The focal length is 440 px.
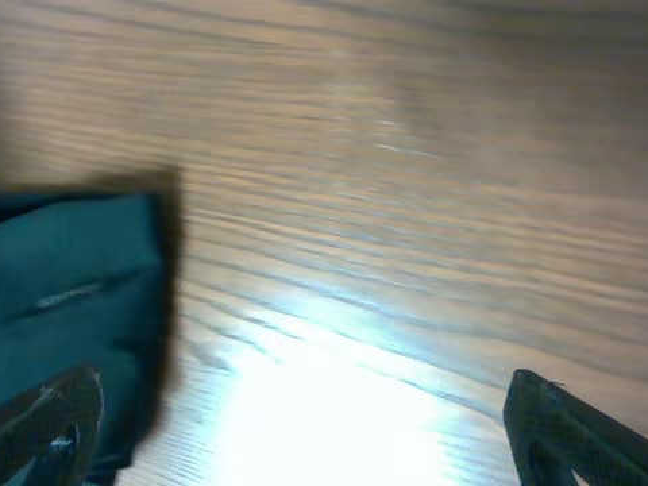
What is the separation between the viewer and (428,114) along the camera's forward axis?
22.5 centimetres

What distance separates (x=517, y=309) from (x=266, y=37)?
0.645 ft

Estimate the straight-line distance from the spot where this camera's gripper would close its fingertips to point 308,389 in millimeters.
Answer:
163

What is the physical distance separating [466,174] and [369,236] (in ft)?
0.191

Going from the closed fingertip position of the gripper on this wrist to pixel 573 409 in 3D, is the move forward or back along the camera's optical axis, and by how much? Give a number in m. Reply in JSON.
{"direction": "back", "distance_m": 0.018}

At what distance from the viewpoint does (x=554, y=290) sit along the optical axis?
21.7cm

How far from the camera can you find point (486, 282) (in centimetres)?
22.4

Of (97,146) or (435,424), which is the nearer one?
(435,424)

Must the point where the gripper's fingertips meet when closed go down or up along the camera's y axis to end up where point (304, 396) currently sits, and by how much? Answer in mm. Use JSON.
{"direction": "down", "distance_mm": 53}

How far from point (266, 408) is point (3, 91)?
27.6 centimetres

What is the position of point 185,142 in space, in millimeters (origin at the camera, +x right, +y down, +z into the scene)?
(-83, -60, 258)

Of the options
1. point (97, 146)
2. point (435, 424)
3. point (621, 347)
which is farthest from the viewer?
point (97, 146)

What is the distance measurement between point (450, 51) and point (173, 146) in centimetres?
16.3

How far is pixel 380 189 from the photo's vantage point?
233 mm

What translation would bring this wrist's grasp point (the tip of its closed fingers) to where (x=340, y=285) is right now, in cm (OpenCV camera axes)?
(1.4, -1.1, 14.7)

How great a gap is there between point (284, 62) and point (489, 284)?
161 mm

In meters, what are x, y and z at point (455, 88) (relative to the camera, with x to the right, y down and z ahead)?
(0.066, -0.077, 0.221)

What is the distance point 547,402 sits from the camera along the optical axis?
0.268ft

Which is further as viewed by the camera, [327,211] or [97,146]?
[97,146]

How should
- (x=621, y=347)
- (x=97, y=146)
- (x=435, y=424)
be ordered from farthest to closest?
1. (x=97, y=146)
2. (x=435, y=424)
3. (x=621, y=347)

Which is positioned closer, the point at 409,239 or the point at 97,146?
the point at 409,239

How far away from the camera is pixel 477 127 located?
0.722ft

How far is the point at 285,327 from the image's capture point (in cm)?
25.1

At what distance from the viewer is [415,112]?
0.226 m

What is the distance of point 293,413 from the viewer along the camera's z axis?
0.253 metres

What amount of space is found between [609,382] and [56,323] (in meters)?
0.305

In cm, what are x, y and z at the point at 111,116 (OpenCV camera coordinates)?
(-13.4, -8.0, 26.9)
